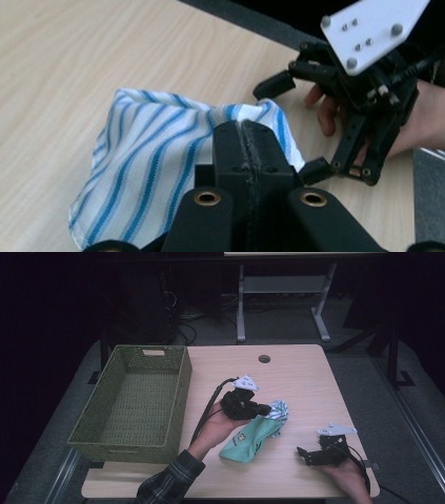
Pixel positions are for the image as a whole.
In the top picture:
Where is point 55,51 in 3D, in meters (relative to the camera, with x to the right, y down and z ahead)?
(-0.169, -0.074, 0.312)

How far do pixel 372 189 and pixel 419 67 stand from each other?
127mm

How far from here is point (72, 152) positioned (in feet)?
0.822

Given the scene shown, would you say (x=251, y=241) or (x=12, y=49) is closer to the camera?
(x=251, y=241)

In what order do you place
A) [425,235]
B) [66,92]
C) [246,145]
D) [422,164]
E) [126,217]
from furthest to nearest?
[422,164] → [425,235] → [66,92] → [126,217] → [246,145]

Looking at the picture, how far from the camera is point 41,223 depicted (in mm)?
213

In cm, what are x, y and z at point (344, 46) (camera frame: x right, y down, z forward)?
(8.4, -5.5, 22.1)

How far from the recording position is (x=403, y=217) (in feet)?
0.952

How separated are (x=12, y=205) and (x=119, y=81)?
0.472 ft

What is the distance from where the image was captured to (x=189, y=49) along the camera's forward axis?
0.362 meters

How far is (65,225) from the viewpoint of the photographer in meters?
0.216

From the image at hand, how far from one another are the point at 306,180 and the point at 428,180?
4.222ft

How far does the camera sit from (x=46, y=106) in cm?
27.1

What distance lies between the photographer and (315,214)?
0.220ft

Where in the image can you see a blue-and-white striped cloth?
(151, 164)

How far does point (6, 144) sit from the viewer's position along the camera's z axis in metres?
0.242

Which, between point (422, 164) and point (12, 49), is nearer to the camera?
point (12, 49)

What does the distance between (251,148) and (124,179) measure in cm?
8.4
